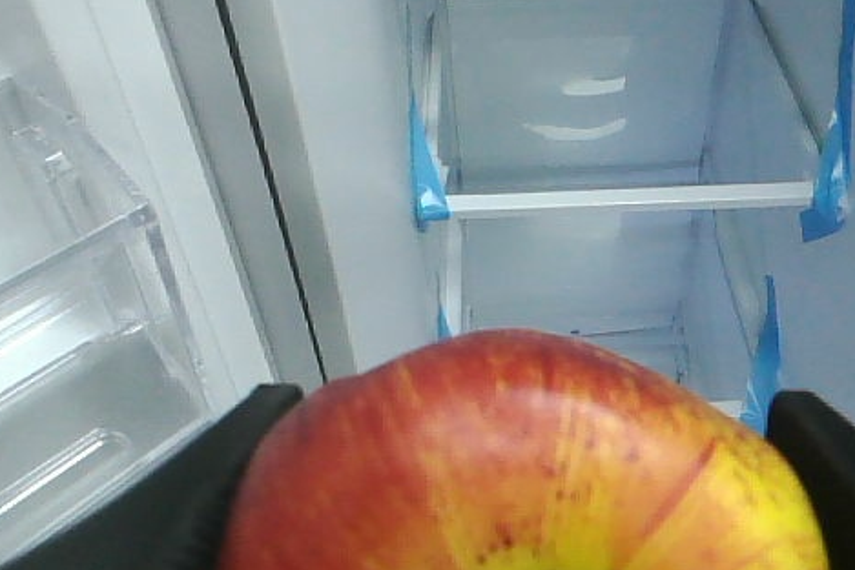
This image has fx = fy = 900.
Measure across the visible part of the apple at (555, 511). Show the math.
Actual size ≈ 5.7 cm
Opposite edges: (234, 511), (812, 511)
Apparent size = 812 − 234 = 578 px
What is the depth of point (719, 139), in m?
1.056
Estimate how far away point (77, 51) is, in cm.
24.1
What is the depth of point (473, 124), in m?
1.036
